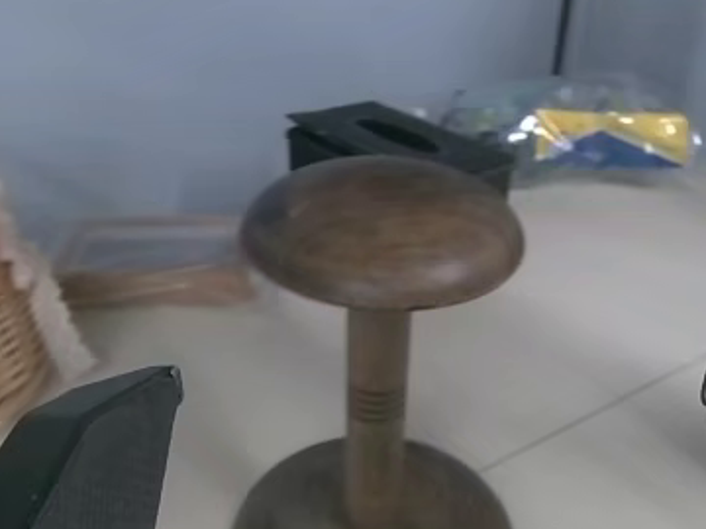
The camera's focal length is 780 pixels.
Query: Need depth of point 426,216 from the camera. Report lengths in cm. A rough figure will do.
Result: About 32 centimeters.
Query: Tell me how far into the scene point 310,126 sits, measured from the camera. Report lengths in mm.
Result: About 756 millimeters.
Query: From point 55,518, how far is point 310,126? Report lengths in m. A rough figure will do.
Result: About 0.71 meters.
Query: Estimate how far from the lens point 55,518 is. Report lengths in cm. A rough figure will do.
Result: About 7 centimeters.
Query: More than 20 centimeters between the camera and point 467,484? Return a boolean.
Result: True
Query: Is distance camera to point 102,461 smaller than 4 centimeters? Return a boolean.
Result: False
